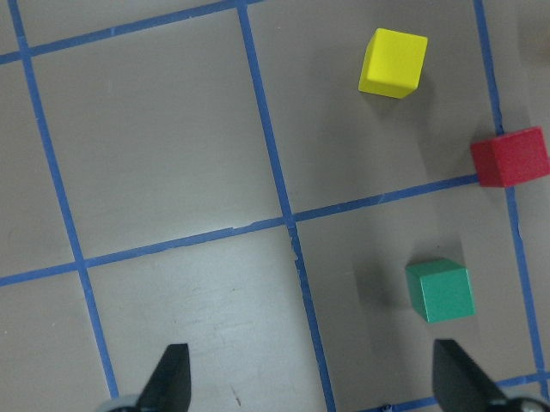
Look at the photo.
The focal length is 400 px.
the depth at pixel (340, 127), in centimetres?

42.8

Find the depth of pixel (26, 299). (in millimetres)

447

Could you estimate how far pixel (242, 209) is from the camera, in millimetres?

436

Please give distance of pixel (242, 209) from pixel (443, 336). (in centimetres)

26.6

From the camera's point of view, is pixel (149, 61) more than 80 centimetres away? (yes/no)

no

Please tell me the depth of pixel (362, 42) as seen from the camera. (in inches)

16.6

